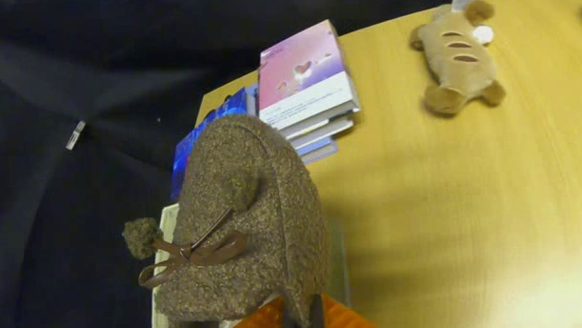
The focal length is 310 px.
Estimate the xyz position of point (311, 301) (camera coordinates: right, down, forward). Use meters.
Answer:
(0.009, 0.073, 0.132)

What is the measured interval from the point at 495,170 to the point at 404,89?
0.739 feet

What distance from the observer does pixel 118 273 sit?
0.84m

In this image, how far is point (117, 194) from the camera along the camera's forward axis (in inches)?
36.79

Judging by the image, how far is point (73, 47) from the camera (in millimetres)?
688

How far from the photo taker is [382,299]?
35.8 centimetres

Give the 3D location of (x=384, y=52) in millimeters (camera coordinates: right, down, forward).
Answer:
(179, -251, 558)

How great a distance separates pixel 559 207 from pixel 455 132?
19.3 cm

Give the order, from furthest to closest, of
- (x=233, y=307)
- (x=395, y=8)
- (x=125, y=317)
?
(x=125, y=317)
(x=395, y=8)
(x=233, y=307)

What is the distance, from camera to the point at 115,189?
935 mm

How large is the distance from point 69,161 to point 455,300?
3.579 ft

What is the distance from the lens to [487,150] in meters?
0.36

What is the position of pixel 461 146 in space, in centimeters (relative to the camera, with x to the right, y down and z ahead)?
(23.6, -3.0, 38.9)

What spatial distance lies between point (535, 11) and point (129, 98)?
1130 millimetres

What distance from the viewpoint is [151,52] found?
756 mm

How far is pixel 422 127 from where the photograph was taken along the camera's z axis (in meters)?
0.44

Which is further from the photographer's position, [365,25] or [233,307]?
[365,25]

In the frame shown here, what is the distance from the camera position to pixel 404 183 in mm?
418

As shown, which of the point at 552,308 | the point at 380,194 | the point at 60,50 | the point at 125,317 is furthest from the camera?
the point at 125,317

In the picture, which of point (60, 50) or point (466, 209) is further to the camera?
point (60, 50)

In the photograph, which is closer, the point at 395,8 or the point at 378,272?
the point at 378,272

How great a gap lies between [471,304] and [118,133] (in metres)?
1.11

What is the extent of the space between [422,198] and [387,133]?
0.14 meters
